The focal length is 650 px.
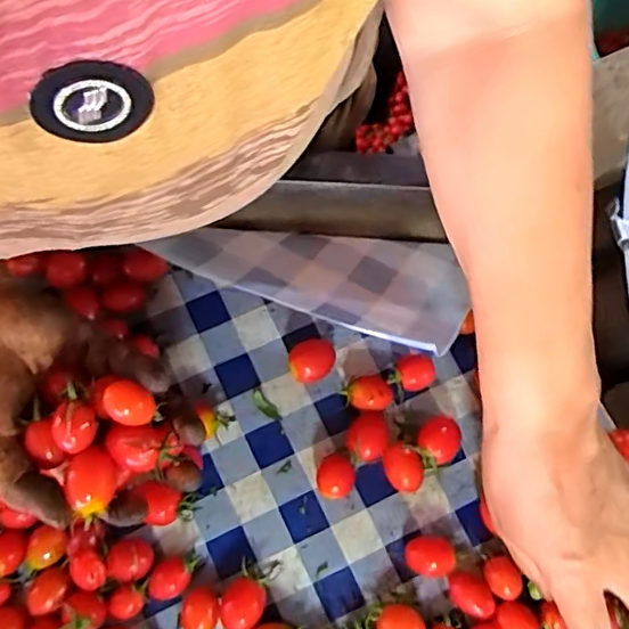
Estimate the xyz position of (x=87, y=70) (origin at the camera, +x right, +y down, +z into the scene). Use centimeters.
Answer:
(-6.7, -7.2, 19.1)

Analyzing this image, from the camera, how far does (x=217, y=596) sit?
14.88 inches

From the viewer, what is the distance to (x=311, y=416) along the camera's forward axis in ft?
1.368

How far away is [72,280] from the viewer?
42.6 centimetres

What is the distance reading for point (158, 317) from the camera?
43.2cm

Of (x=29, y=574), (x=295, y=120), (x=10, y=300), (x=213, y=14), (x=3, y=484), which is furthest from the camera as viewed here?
(x=29, y=574)

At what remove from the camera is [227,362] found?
429mm

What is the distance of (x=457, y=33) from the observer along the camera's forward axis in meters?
0.283

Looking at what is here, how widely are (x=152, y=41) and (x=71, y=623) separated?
1.049 feet

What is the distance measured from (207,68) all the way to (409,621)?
0.316 meters

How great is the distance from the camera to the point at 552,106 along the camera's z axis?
28.6 cm

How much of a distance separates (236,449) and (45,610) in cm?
13.9

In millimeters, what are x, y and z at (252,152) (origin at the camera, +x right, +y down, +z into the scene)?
(-23, -60, 239)

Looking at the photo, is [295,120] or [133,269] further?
[133,269]

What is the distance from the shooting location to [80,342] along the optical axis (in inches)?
13.58

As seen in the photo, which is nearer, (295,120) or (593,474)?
(295,120)

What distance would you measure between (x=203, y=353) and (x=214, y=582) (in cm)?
14.1

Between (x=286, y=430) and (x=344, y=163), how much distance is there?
16.9cm

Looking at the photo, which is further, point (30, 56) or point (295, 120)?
point (295, 120)

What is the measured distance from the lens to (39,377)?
1.096 ft

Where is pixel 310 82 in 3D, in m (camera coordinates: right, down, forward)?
(-0.001, -0.078, 0.219)

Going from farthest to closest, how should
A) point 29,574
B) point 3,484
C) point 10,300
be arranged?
point 29,574, point 10,300, point 3,484

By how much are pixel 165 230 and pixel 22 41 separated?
9.5 centimetres
